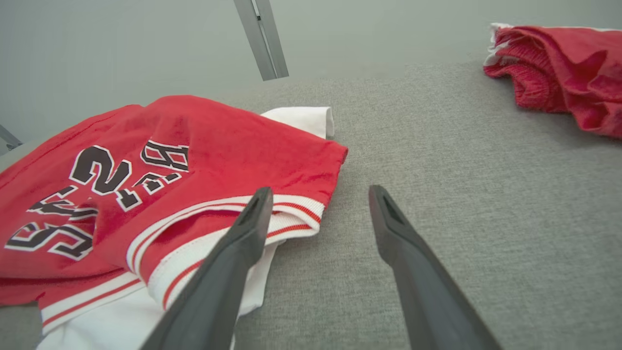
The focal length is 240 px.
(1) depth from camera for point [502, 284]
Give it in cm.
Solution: approx. 11.6 cm
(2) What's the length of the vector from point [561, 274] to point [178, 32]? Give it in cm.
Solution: approx. 76.6 cm
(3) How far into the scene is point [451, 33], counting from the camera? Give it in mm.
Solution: approx. 563 mm
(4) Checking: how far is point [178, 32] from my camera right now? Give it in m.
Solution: approx. 0.585 m
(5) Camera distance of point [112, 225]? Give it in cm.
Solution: approx. 16.8 cm
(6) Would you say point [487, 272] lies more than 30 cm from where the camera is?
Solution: no
